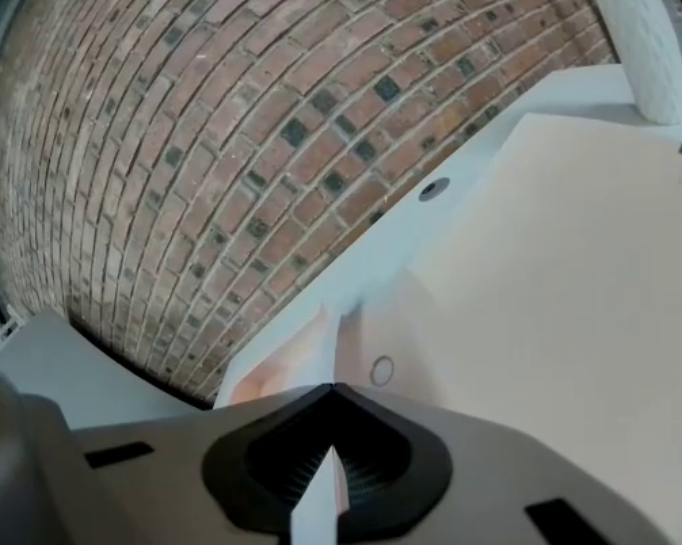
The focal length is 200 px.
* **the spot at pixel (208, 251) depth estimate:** 424mm
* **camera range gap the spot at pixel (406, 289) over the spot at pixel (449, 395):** 106mm
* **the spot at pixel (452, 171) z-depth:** 311mm
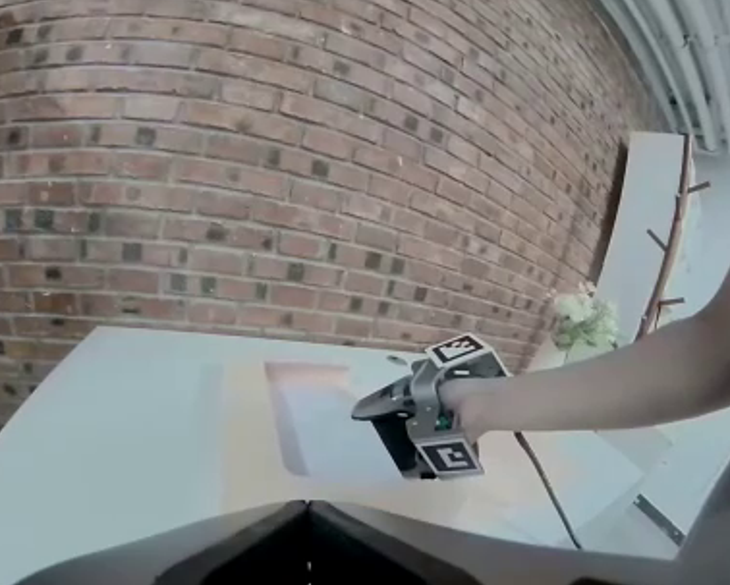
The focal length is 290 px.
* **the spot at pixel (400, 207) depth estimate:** 762mm
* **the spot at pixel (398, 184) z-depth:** 744mm
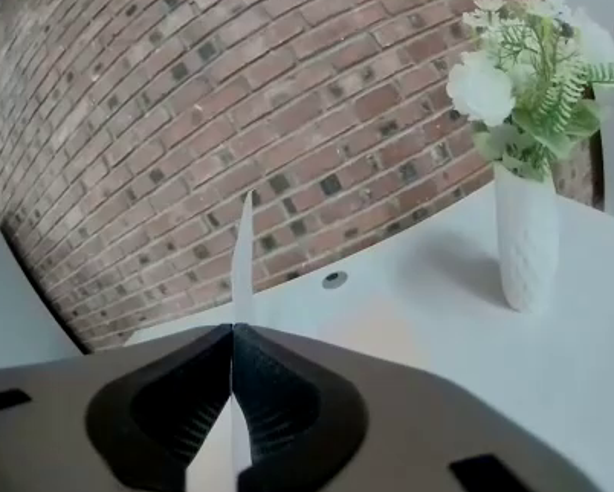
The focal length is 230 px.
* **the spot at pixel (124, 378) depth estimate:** 46mm
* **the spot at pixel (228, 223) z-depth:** 547mm
